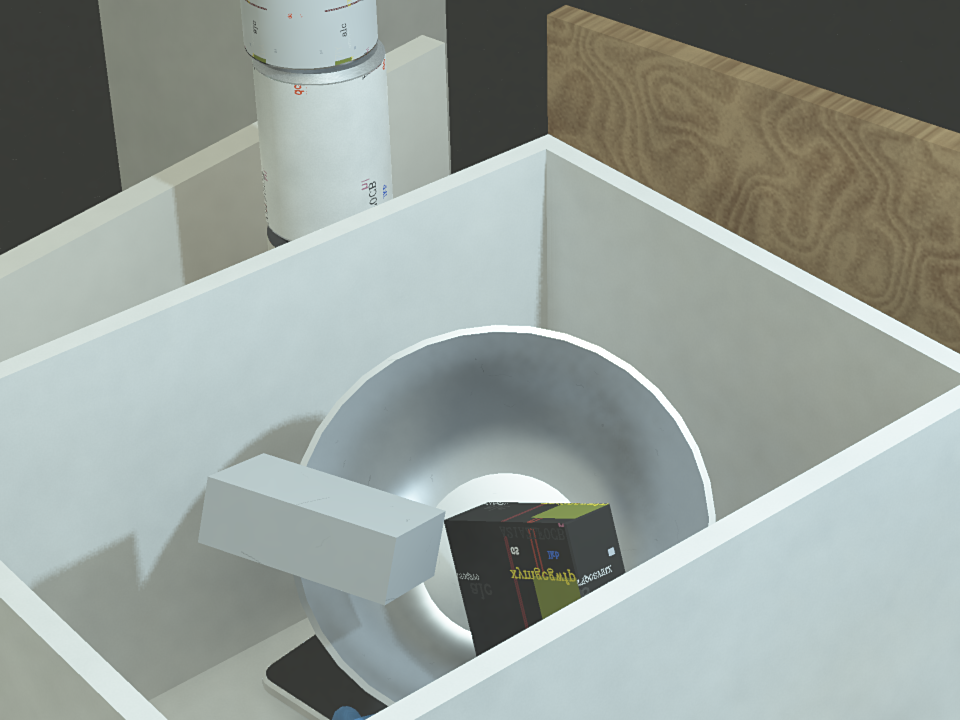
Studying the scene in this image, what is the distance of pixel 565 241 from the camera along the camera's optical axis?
1.163 m

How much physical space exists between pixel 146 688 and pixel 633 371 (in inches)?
11.88

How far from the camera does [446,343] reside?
3.388ft

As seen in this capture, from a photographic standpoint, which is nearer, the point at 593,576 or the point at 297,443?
the point at 593,576

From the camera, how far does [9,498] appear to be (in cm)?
101.5

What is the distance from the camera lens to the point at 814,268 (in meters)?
1.437

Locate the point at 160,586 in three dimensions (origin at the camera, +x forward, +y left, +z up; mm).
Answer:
(1100, 156, -110)

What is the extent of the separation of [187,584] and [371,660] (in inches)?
5.80

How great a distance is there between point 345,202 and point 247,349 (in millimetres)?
214

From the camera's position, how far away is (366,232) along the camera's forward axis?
1.089 m

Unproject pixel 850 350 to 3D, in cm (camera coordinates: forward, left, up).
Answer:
(102.0, -16.8, 0.4)

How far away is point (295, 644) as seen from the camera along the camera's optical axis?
45.73 inches

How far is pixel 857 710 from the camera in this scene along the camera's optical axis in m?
1.001

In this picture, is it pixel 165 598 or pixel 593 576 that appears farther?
pixel 165 598

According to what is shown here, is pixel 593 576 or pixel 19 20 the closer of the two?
pixel 593 576

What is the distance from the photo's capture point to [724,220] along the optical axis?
1.470 m

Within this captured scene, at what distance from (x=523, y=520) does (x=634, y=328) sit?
21.0cm
